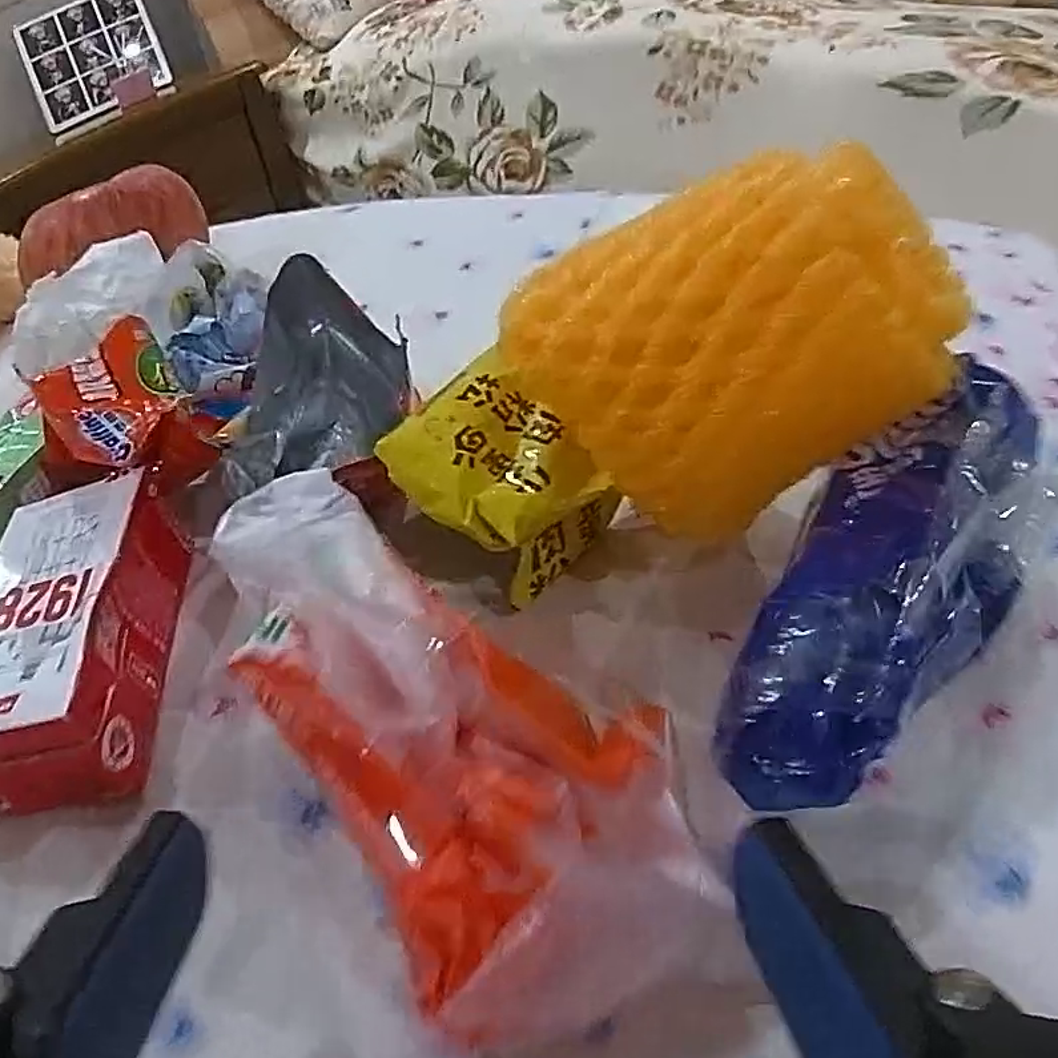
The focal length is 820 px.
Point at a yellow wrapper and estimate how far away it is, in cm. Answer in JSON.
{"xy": [481, 458], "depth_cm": 16.2}
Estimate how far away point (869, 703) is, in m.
0.12
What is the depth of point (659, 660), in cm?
16.7
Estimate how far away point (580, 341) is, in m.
0.14
